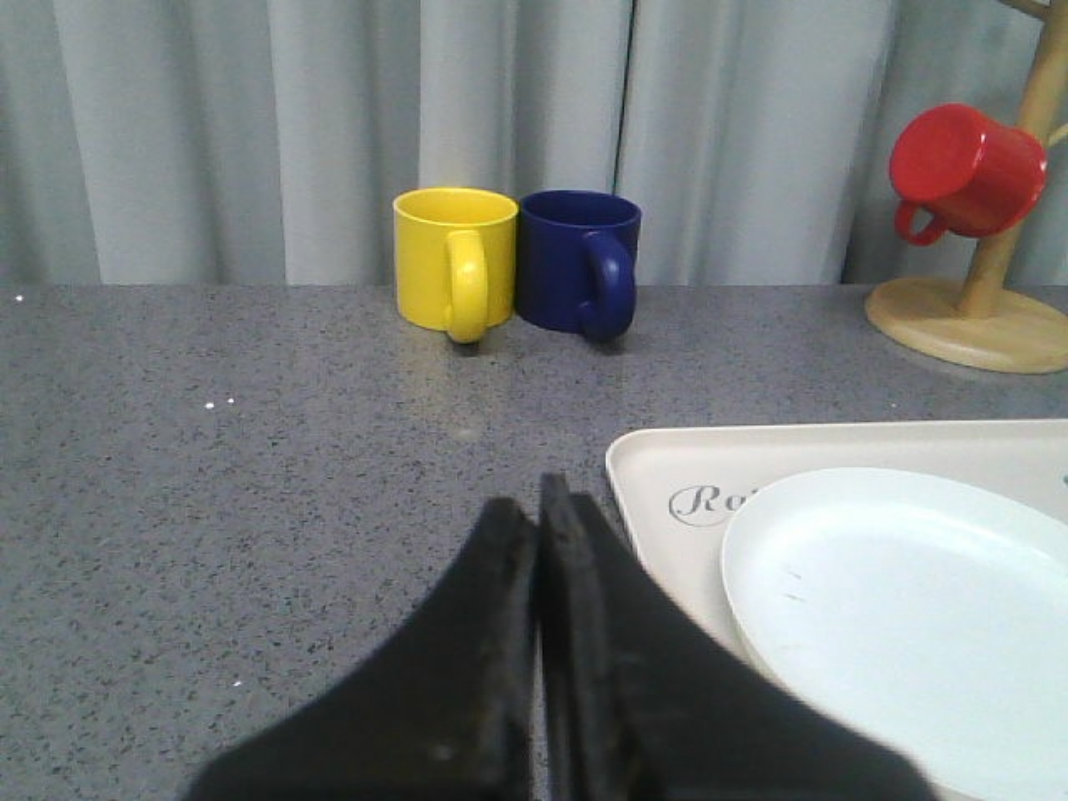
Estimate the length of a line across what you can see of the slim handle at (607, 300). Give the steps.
True size ≈ 7.1 cm
Opposite edges: (607, 234), (607, 339)
Apparent size = 339 − 234 = 105 px
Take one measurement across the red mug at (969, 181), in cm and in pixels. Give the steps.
True size ≈ 8.5 cm
Opposite edges: (961, 104), (975, 235)
Apparent size = √((975 − 961)² + (235 − 104)²) = 132 px
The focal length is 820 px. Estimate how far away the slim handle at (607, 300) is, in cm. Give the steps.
Depth = focal length × true size ÷ apparent size = 820 × 7.1 ÷ 105 = 55.4 cm
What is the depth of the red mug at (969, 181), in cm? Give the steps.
Depth = focal length × true size ÷ apparent size = 820 × 8.5 ÷ 132 = 52.8 cm
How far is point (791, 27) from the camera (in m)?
0.598
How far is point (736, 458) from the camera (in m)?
0.453
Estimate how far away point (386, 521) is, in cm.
39.1
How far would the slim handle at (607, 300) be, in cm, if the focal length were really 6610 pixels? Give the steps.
Depth = focal length × true size ÷ apparent size = 6610 × 7.1 ÷ 105 = 447.0 cm
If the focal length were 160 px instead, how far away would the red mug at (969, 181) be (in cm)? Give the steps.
Depth = focal length × true size ÷ apparent size = 160 × 8.5 ÷ 132 = 10.3 cm
